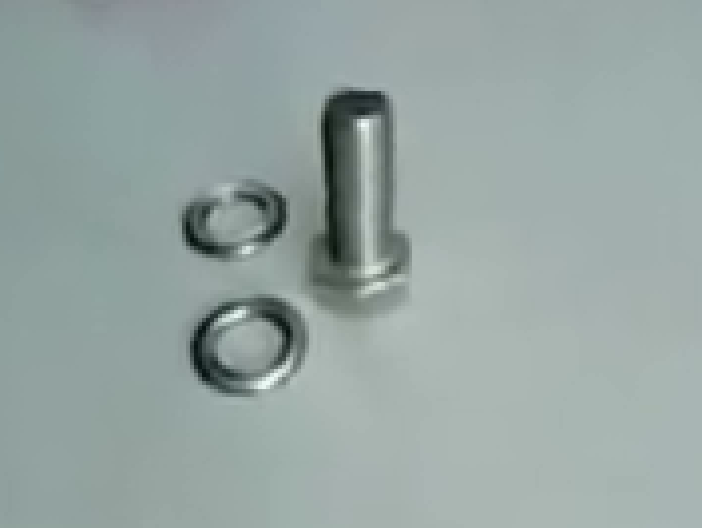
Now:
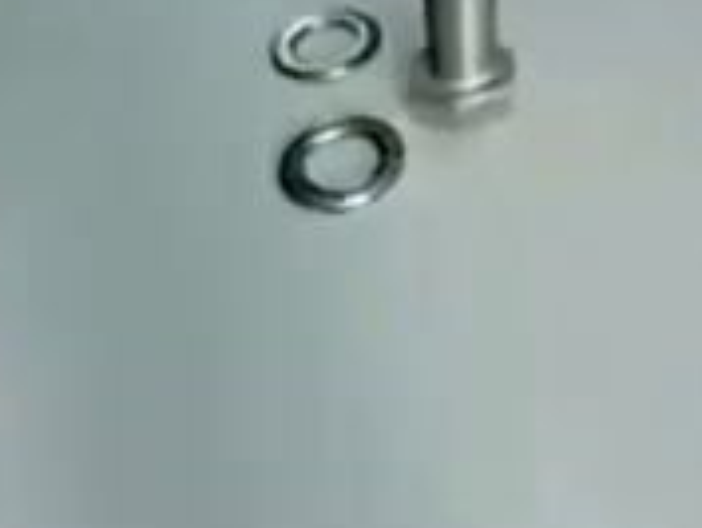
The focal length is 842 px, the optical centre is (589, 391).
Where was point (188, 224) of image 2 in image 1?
[107, 396]
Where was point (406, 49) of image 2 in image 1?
[309, 232]
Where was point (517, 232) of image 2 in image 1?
[411, 416]
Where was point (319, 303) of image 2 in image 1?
[229, 482]
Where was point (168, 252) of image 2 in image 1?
[89, 423]
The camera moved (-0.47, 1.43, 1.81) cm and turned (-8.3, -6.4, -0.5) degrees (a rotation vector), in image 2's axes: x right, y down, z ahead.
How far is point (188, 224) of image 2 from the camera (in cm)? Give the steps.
Match in image 1: (107, 396)
Lens distortion: too large to triangulate
Depth ~ 20.6 cm
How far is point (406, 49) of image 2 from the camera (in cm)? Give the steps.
Match in image 1: (309, 232)
Lens distortion: too large to triangulate
Depth ~ 24.4 cm
